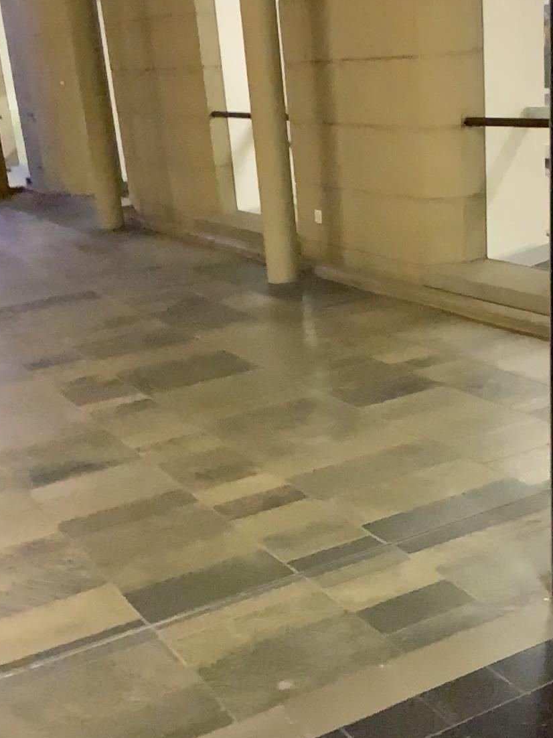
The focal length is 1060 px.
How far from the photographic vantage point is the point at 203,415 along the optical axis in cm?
441

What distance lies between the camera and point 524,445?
377cm

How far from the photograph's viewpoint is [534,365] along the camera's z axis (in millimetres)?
4755

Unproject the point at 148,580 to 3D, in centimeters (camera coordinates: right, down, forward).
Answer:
(-37, 61, 304)

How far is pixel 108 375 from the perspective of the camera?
504cm

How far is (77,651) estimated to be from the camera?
2.70 m

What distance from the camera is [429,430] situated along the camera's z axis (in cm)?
401

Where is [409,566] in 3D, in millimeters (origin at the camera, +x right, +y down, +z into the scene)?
(375, 559, 2961)

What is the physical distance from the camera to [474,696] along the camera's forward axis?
233cm

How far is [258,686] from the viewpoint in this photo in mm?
2457

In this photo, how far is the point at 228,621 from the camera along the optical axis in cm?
277

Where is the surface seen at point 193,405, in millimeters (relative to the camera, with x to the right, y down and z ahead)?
(-354, 157, 4545)
